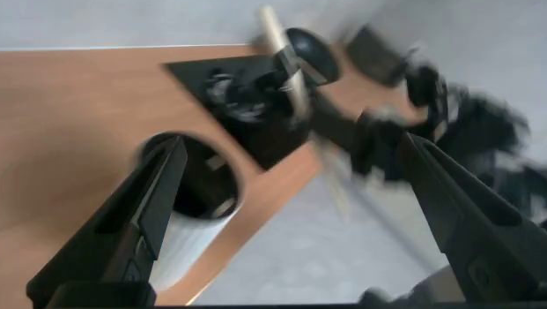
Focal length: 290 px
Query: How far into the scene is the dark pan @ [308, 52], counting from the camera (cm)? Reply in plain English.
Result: Along the camera's viewing axis, the dark pan @ [308, 52] is 102.0 centimeters out.
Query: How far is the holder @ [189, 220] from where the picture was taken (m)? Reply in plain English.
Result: The camera is separated from the holder @ [189, 220] by 0.304 meters.
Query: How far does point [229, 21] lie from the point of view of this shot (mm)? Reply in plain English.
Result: Point [229, 21] lies at roughly 846 millimeters from the camera.
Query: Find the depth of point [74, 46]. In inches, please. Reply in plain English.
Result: Point [74, 46] appears at a camera distance of 23.1 inches.
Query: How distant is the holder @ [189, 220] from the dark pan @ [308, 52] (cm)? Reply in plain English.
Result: The straight-line distance between the dark pan @ [308, 52] and the holder @ [189, 220] is 86.5 centimeters.
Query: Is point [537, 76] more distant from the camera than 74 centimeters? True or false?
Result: true
